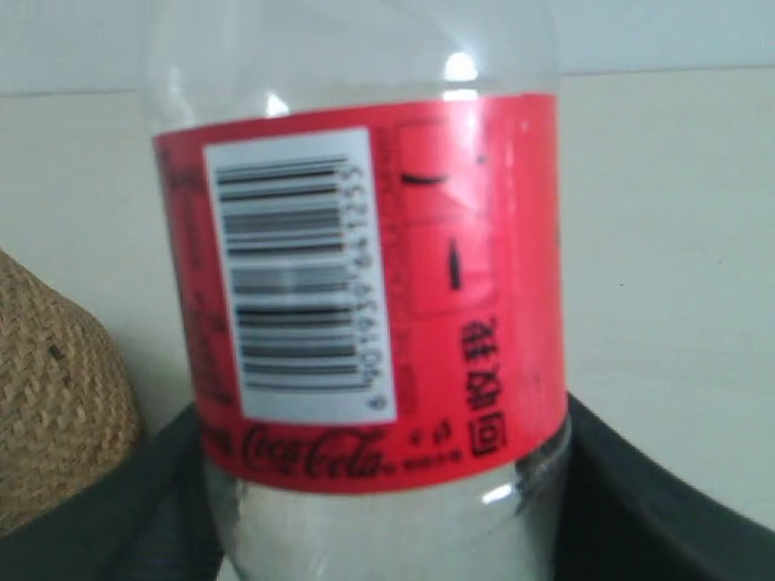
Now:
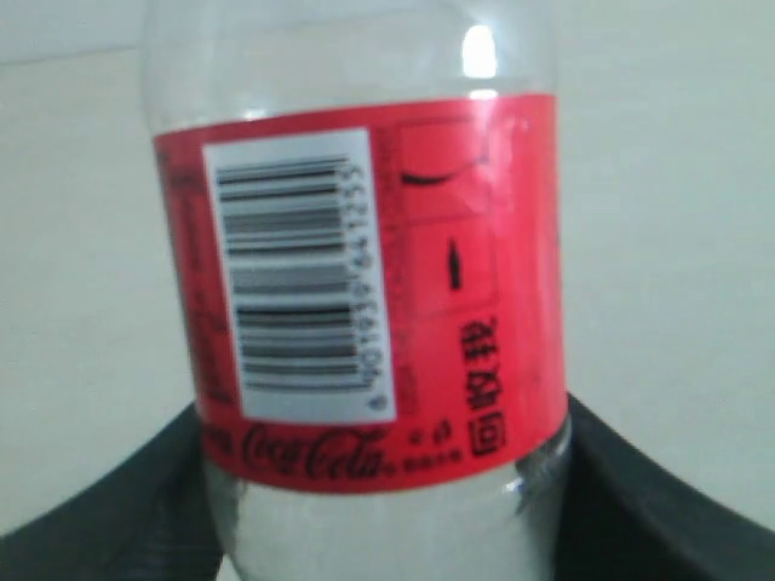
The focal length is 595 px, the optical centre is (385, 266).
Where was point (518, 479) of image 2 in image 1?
moved
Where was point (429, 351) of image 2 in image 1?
moved
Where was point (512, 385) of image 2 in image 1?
moved
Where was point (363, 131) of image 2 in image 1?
moved
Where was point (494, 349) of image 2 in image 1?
moved
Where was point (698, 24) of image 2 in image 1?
out of view
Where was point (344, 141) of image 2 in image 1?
moved
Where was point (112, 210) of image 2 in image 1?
hidden
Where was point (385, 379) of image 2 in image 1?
moved
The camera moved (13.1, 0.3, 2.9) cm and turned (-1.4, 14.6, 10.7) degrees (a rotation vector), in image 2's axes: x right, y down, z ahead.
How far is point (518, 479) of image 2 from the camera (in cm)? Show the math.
Same point in image 1: it moved, so can't triangulate
Estimated depth ≈ 8.3 cm
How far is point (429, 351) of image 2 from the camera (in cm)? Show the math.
Same point in image 1: it moved, so can't triangulate
Estimated depth ≈ 7.0 cm
